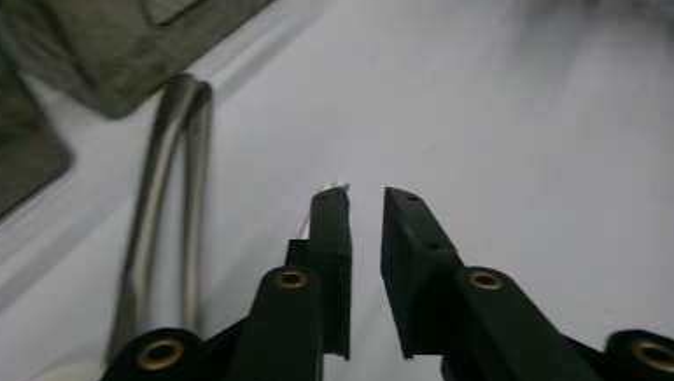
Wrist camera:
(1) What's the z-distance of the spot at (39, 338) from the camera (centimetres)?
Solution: 13.0 cm.
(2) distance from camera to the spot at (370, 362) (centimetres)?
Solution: 14.1 cm.
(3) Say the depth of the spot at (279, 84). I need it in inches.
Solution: 8.4 in.
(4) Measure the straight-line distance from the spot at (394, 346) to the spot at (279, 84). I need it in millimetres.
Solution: 147 mm.
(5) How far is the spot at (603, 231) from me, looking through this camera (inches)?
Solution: 7.4 in.
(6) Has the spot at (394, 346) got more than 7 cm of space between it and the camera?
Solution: Yes.
